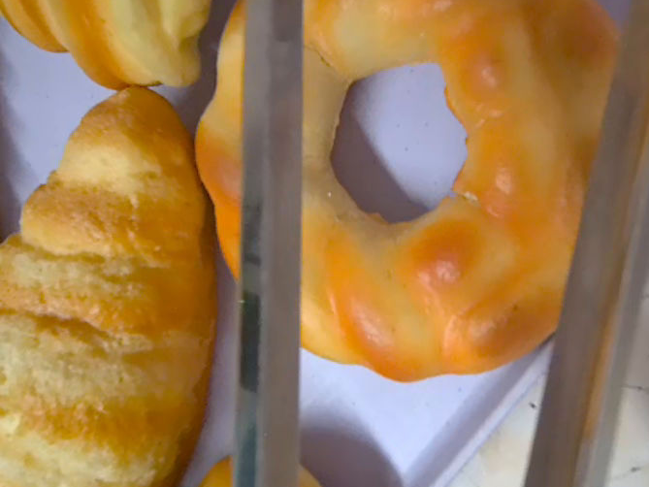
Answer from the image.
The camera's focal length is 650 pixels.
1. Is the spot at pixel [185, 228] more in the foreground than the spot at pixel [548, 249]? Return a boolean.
false
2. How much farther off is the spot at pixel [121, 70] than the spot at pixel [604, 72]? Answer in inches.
1.4 inches
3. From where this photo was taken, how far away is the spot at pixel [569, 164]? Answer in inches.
5.1 inches
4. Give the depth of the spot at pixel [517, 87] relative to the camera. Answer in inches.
5.2 inches
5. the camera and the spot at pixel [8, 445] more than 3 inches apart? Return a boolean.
true
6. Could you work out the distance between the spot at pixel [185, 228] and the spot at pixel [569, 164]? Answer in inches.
3.8 inches
